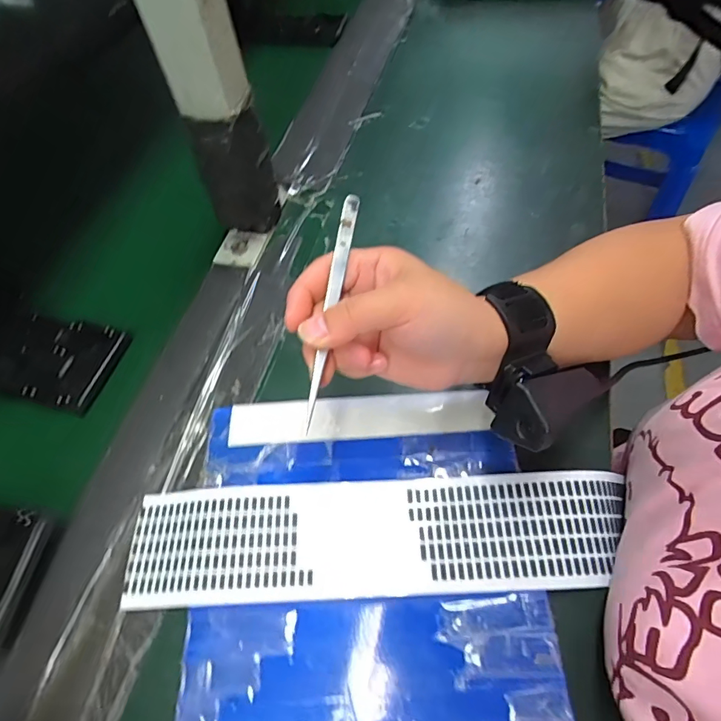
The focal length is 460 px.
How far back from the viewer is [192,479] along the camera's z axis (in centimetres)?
31.5

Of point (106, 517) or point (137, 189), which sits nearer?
point (106, 517)

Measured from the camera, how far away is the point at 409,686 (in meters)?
0.245

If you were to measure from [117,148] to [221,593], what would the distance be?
5.129 feet

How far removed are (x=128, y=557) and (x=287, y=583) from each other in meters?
0.105

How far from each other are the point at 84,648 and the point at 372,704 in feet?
0.551

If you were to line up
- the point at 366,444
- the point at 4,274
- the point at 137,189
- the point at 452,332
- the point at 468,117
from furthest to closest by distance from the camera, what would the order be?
the point at 137,189, the point at 4,274, the point at 468,117, the point at 366,444, the point at 452,332

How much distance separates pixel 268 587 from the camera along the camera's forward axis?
0.270 metres

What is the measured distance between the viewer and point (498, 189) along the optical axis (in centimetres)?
46.5

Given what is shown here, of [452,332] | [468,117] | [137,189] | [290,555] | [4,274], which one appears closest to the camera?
[452,332]

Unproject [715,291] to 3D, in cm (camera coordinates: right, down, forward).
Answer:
(22.4, -4.4, 29.2)

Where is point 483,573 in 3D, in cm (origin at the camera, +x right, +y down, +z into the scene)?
(7.1, 12.3, 26.8)

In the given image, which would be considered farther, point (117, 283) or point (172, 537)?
point (117, 283)

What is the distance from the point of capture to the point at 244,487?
29.7 cm

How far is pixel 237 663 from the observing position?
9.99 inches

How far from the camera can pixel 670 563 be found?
222mm

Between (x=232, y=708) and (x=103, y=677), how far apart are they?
0.257 ft

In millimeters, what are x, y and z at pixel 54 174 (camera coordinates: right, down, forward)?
(-930, -564, 1407)

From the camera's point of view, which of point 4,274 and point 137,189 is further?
point 137,189

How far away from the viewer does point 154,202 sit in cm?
158.3

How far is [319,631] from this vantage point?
25.9cm

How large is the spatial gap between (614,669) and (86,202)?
5.759ft

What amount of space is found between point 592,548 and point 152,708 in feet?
0.857
